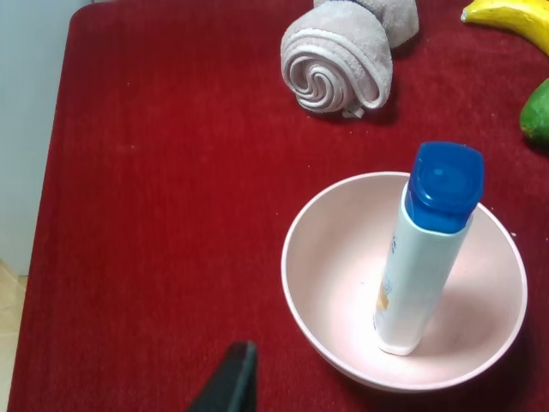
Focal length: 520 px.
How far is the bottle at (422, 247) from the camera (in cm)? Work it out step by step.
Real size: about 3.1 cm
Edges: (392, 236), (454, 259)
Apparent size = sqrt((454 - 392)^2 + (259 - 236)^2) = 66 px
Distance = focal length * real size / apparent size = 520 * 3.1 / 66 = 24.4 cm
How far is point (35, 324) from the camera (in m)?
0.365
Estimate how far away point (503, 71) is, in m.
0.495
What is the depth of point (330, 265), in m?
0.367
